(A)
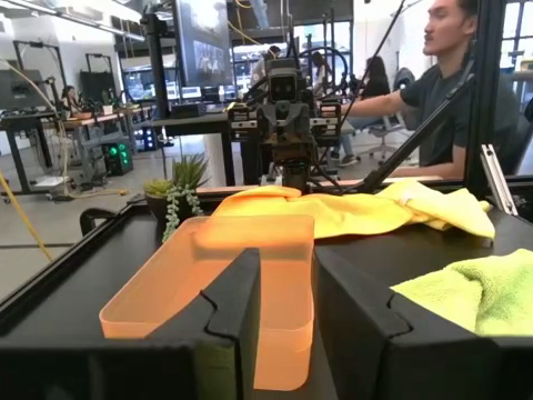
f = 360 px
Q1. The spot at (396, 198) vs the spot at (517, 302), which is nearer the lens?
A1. The spot at (517, 302)

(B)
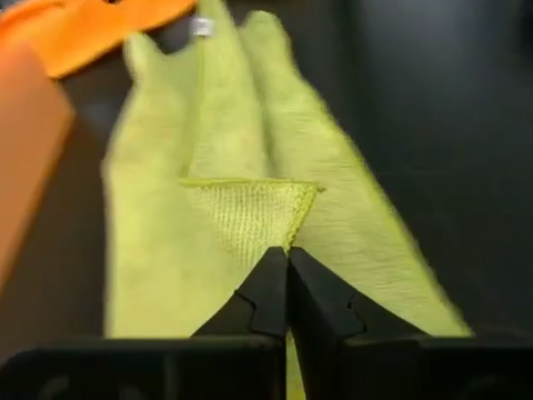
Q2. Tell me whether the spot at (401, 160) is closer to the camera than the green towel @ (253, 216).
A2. Nope

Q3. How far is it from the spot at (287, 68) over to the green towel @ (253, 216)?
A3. 5.7 inches

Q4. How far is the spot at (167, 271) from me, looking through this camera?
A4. 6.7 inches

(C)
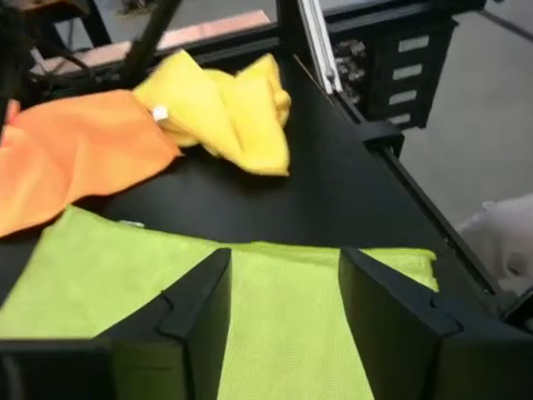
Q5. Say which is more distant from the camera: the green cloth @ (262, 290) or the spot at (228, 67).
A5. The spot at (228, 67)

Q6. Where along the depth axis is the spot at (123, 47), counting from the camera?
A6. 20.4 inches

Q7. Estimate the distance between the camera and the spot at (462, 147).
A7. 59.8 inches

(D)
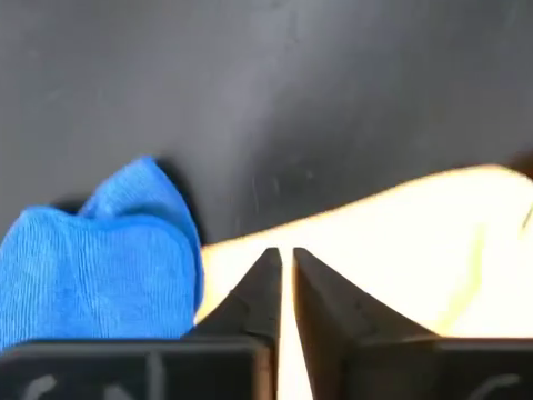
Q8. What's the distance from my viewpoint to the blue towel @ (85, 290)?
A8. 5.9 inches

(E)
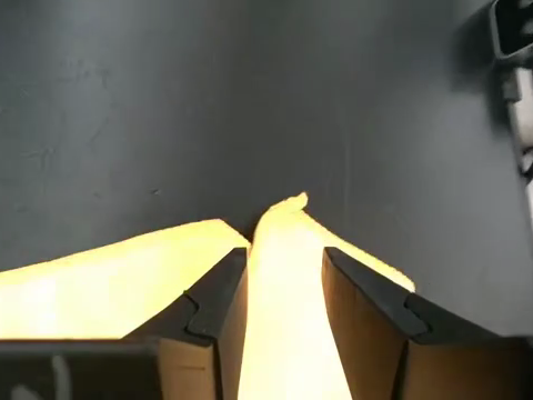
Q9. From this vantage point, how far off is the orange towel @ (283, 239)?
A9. 6.5 inches

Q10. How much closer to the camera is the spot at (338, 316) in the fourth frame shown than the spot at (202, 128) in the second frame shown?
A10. 5.9 inches

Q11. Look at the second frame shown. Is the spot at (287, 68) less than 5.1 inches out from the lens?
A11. Nope

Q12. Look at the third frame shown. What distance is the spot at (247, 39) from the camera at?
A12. 19.8 inches

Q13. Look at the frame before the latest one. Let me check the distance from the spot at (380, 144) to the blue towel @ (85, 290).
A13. 5.8 inches

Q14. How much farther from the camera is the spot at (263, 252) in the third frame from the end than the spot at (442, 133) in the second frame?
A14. 2.9 inches

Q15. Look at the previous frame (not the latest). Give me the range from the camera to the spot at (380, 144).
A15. 6.7 inches

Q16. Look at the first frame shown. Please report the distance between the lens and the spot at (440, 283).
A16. 15.7 inches

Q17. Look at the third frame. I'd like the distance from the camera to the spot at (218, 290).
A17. 3.3 inches

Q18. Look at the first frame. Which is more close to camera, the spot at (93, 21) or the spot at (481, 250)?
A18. The spot at (481, 250)

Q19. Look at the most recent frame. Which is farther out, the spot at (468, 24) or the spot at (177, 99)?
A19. The spot at (468, 24)

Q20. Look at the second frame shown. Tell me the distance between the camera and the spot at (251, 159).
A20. 7.5 inches

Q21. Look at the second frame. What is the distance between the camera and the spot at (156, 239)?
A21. 7.2 inches

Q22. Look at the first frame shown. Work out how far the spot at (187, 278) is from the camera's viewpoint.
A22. 19.2 inches

